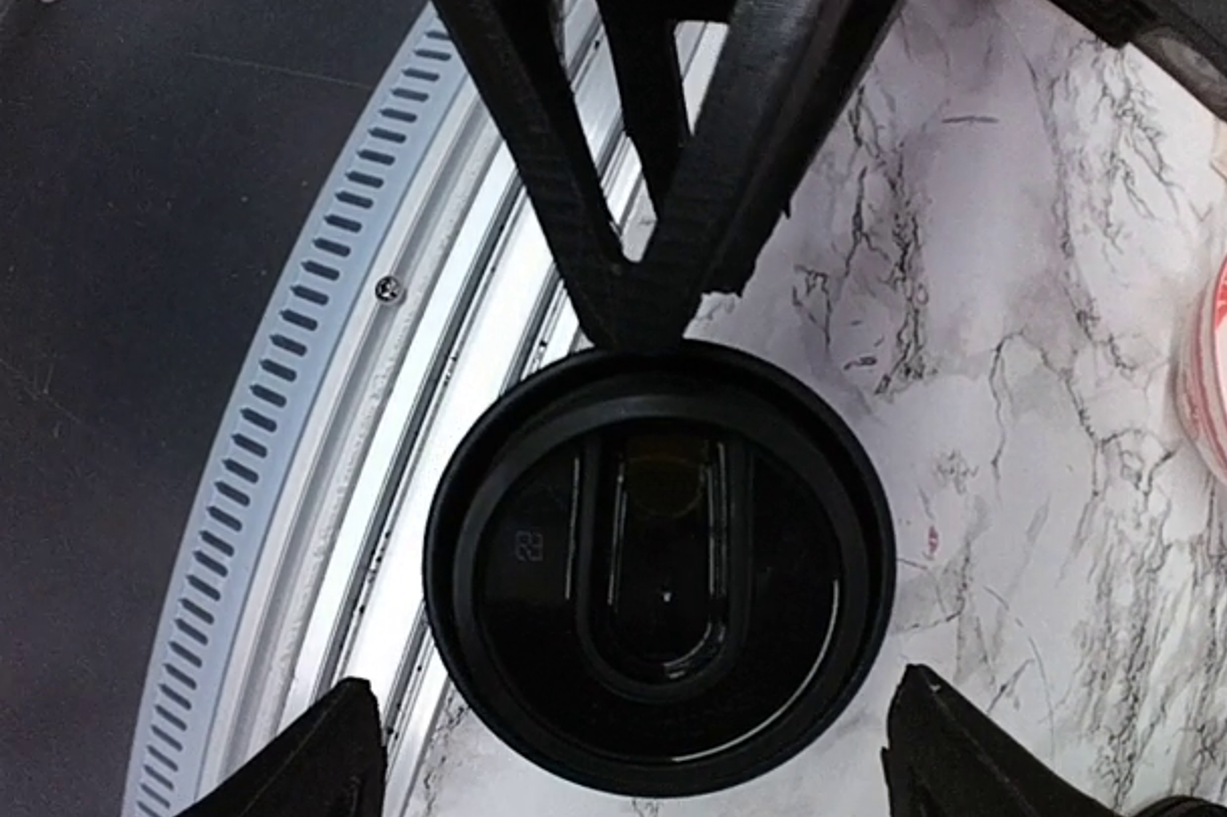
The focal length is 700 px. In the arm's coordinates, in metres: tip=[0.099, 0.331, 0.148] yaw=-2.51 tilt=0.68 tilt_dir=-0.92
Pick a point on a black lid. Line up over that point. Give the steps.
Black lid: at (660, 559)
Going straight down, the gripper lands at: (637, 678)
Offset right in the picture: about 0.004 m
Offset up in the picture: about 0.023 m
Picture right, in the arm's axes = (cos(yaw), sin(yaw)) = (cos(-2.51), sin(-2.51)) = (-0.807, -0.590)
Picture up, in the arm's axes = (-sin(yaw), cos(yaw)) = (0.590, -0.807)
Move = offset right * picture right + offset up * picture up = 0.004 * (-0.807, -0.590) + 0.023 * (0.590, -0.807) = (0.010, -0.021) m
New position = tip + move = (0.099, 0.331) + (0.010, -0.021) = (0.109, 0.310) m
Length of the move = sqrt(0.010^2 + (-0.021)^2) = 0.023 m
Lined up to begin with (within 0.02 m)? 0.023 >= 0.02, so no
